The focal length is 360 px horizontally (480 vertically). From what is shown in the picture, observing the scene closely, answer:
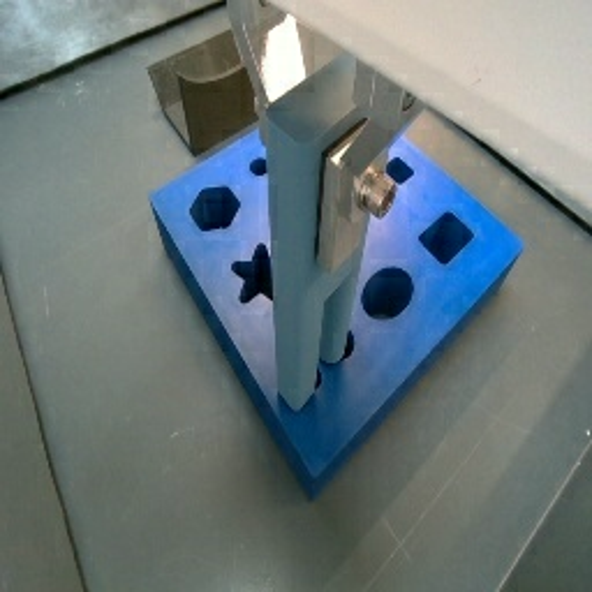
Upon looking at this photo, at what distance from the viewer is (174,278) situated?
13.39 inches

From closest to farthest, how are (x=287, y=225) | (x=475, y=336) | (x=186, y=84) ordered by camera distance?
(x=287, y=225) → (x=475, y=336) → (x=186, y=84)

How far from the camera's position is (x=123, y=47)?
524 mm

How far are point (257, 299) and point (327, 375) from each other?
0.222 ft

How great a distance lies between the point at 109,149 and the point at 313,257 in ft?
1.21

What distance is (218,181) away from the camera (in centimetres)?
32.5

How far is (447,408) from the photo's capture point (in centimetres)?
28.5

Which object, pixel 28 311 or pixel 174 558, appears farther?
pixel 28 311

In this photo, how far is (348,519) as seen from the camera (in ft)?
0.82

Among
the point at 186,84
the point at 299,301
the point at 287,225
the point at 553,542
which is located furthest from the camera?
the point at 186,84

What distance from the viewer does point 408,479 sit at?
0.26m

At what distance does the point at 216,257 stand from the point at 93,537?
0.557 ft

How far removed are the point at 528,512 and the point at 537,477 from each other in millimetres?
23

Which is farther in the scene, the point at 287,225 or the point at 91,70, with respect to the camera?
the point at 91,70

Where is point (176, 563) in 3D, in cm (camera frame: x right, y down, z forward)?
(-7.4, 13.1, 23.7)

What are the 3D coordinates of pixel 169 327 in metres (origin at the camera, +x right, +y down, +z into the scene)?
(-0.104, 0.019, 0.317)

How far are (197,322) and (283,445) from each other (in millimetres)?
118

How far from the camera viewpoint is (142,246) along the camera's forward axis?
358 mm

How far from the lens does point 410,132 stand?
43.7 centimetres

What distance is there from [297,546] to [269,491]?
0.03m

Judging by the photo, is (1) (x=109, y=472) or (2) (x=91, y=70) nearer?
(1) (x=109, y=472)

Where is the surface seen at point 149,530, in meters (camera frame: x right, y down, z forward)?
(-0.096, 0.119, 0.246)

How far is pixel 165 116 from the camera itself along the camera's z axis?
450 millimetres
